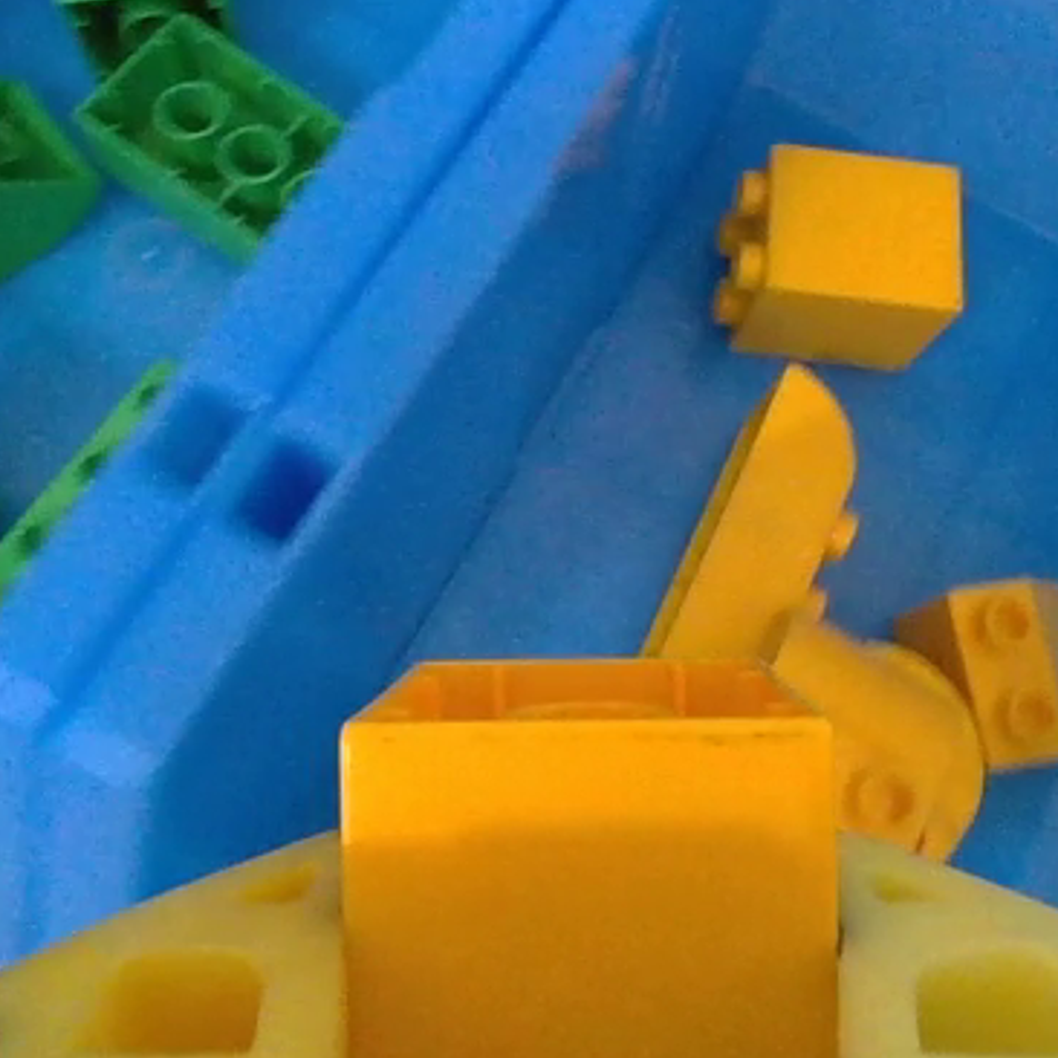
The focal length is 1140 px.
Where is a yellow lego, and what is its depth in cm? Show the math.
Pixel: (842, 244)
Opposite edges: (831, 360), (855, 153)
Size in the image = √((855 − 831)² + (360 − 153)²) = 208 px
Physical size ≈ 4.2 cm
Depth = focal length × physical size / size in the image = 1140 × 4.2 / 208 = 23.0 cm
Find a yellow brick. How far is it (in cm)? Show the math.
Pixel: (591, 857)
Opposite edges: (345, 912), (833, 912)
Size in the image = 833 − 345 = 488 px
Physical size ≈ 2.9 cm
Depth = focal length × physical size / size in the image = 1140 × 2.9 / 488 = 6.8 cm
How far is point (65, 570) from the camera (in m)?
0.110
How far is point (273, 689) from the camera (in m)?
0.129
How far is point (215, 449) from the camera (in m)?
0.116
